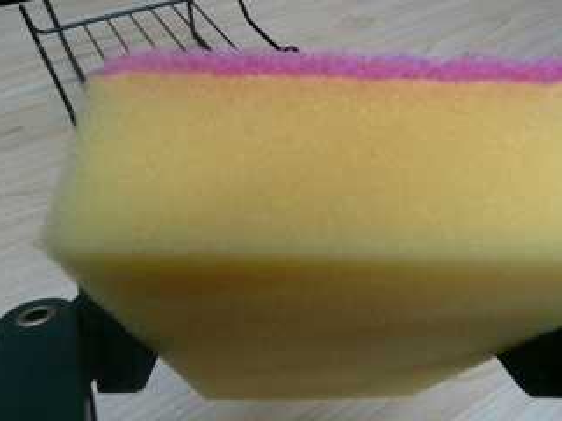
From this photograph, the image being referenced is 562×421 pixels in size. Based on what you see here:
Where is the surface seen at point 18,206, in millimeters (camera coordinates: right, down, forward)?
(-161, -3, 231)

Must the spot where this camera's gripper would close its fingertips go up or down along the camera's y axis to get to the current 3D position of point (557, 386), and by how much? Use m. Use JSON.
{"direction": "down", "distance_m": 0.031}

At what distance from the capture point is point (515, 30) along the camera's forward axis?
38.5cm

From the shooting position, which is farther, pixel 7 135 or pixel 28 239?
pixel 7 135

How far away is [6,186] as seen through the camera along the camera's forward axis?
23.8cm

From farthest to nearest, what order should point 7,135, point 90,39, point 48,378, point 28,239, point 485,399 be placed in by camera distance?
point 90,39, point 7,135, point 28,239, point 485,399, point 48,378

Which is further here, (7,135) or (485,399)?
(7,135)

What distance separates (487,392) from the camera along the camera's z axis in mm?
185

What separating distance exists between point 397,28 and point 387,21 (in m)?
0.015

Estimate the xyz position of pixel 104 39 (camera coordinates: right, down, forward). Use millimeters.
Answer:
(-156, -151, 334)

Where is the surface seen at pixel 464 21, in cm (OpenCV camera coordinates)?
(18.8, -19.3, 38.8)

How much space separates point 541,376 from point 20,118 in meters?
0.327

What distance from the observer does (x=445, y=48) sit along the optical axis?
1.173 ft

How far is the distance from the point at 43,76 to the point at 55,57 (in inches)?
1.05

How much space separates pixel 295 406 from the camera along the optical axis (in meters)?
0.178

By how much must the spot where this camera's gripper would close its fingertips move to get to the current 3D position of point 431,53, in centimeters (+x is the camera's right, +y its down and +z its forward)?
(12.9, -15.3, 23.7)

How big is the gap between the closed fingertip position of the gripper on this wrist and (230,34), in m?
0.297

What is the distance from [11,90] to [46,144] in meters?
0.073

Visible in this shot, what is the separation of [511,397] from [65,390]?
0.204m

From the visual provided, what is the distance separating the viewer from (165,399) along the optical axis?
0.577 feet

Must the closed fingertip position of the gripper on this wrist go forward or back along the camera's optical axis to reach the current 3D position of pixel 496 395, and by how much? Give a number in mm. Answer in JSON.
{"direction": "forward", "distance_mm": 71}

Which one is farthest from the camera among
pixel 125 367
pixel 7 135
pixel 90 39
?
pixel 90 39

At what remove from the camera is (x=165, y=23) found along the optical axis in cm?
35.4

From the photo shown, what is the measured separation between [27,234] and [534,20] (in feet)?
1.647

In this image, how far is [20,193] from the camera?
23.6 cm

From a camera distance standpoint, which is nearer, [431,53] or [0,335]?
[0,335]

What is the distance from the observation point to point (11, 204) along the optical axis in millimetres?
231
